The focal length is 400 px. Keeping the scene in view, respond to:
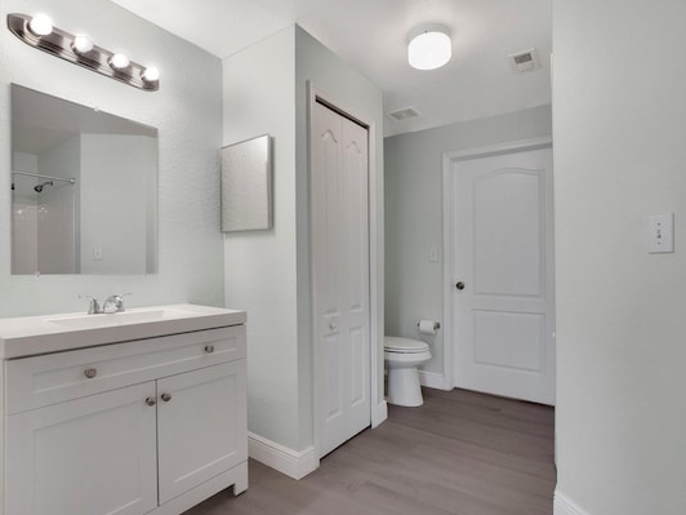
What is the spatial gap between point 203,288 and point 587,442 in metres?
1.89

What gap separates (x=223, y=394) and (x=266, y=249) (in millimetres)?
760

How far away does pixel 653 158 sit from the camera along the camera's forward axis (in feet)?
4.25

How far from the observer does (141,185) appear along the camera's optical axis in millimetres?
1963

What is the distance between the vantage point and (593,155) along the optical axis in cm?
148

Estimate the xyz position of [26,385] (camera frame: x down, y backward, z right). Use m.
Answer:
(0.38, -1.15, -0.94)

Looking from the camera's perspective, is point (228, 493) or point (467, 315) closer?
point (228, 493)

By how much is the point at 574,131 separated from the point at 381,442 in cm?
191

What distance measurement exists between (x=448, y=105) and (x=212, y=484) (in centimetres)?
285

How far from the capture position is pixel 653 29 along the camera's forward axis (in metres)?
1.30

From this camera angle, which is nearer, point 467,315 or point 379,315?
point 379,315

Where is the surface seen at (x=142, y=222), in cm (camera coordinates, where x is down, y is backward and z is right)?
(-17, -197, -100)

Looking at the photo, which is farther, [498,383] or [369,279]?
[498,383]

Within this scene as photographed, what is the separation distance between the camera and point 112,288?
185 centimetres

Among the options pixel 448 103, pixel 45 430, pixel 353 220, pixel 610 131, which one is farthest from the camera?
pixel 448 103

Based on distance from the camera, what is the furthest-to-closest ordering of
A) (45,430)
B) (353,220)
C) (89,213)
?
(353,220) > (89,213) > (45,430)

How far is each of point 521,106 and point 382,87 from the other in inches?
43.4

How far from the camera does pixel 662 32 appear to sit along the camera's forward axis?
127 centimetres

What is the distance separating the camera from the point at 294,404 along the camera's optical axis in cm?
200

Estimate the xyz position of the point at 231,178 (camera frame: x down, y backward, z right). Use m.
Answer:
(-0.44, -2.24, -0.63)

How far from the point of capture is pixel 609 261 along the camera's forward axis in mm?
1422

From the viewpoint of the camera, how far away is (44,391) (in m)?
1.19

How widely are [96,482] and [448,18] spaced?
2.46 meters
